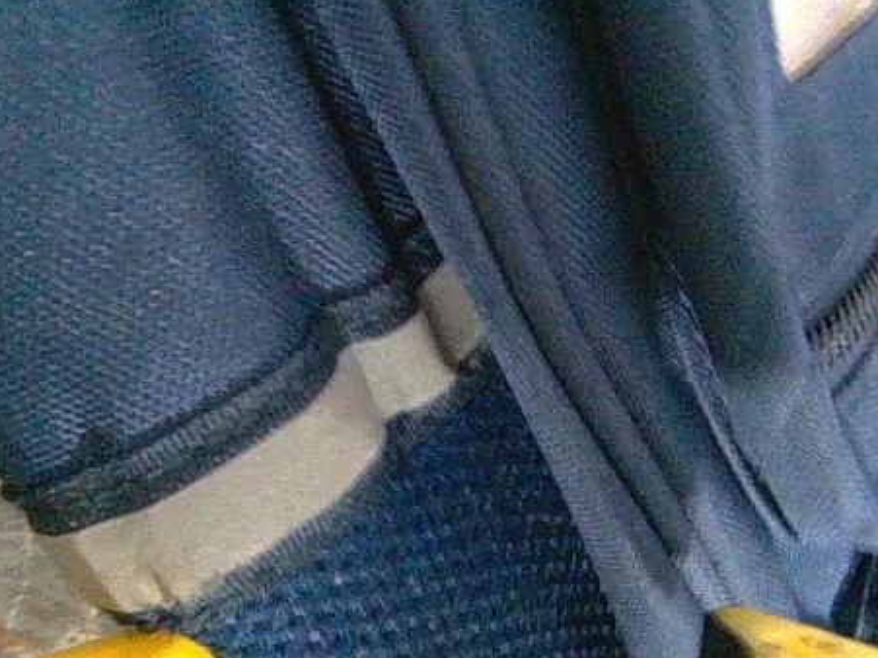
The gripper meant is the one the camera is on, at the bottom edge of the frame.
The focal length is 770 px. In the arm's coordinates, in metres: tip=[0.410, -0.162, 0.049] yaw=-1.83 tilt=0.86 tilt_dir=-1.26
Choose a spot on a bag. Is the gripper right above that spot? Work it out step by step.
Bag: pixel (421, 637)
Spot straight below the gripper: (459, 651)
Gap right in the image ≈ -0.006 m
Gap up in the image ≈ 0.004 m
Image right, in the arm's axes = (cos(yaw), sin(yaw)) = (cos(-1.83), sin(-1.83)) = (-0.256, -0.967)
Image up, in the arm's axes = (-sin(yaw), cos(yaw)) = (0.967, -0.256)
Move = gap right × image right + gap up × image up = -0.006 × (-0.256, -0.967) + 0.004 × (0.967, -0.256) = (0.005, 0.005) m
New position = tip + move = (0.410, -0.162) + (0.005, 0.005) = (0.415, -0.157) m
Length of the move = √(0.005² + 0.005²) = 0.007 m
Lined up (within 0.02 m)? 0.007 < 0.02, so yes
